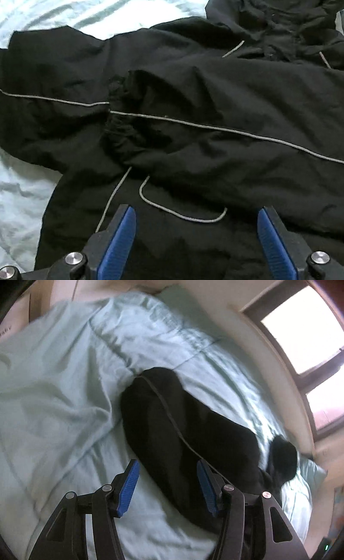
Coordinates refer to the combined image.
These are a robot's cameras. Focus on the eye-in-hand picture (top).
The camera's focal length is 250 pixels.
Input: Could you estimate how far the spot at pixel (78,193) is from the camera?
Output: 0.299 meters
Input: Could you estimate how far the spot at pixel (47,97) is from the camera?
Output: 0.325 meters
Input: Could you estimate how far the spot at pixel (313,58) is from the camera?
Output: 0.298 meters
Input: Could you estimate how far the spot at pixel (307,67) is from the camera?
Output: 0.276 meters
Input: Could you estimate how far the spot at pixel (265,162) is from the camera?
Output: 0.255 meters
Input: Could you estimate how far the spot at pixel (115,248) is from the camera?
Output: 0.087 meters
